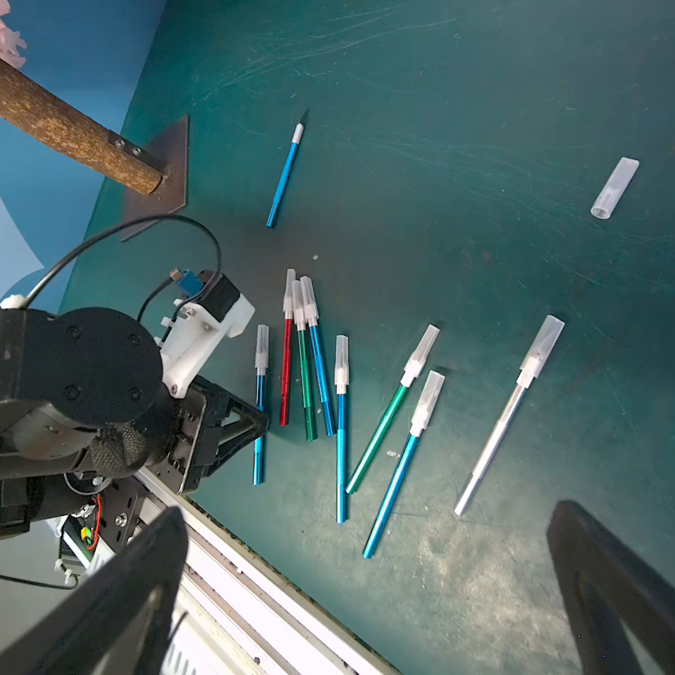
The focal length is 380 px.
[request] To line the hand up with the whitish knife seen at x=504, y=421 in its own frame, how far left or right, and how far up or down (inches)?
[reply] It's 3.9 inches to the right and 3.6 inches down in the gripper's frame.
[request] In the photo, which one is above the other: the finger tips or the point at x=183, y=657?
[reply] In the photo, the finger tips are above the point at x=183, y=657.
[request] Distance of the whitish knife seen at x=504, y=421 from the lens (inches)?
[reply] I'd estimate 10.5 inches.
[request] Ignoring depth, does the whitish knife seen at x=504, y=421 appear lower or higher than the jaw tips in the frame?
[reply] In the frame, the whitish knife seen at x=504, y=421 appears higher than the jaw tips.
